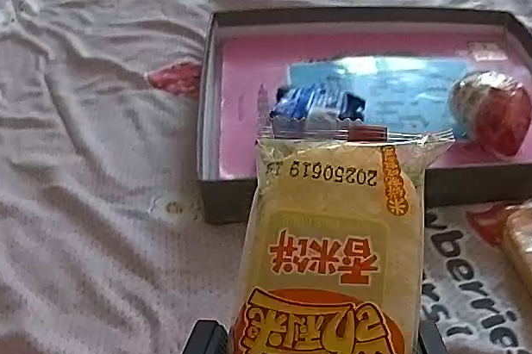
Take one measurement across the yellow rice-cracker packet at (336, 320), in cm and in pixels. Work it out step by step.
Actual size ≈ 3.8 cm
Edges: (236, 315), (416, 325)
Size in the image = sqrt((416 - 236)^2 + (325 - 315)^2) = 180 px
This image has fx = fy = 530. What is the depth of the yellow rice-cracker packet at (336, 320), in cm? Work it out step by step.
Depth = focal length * actual size / size in the image = 530 * 3.8 / 180 = 11.2 cm
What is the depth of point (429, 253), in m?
0.334
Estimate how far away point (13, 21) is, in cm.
52.1
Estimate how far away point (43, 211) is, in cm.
33.5
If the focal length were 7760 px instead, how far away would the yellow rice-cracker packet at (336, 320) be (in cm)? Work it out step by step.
Depth = focal length * actual size / size in the image = 7760 * 3.8 / 180 = 163.8 cm
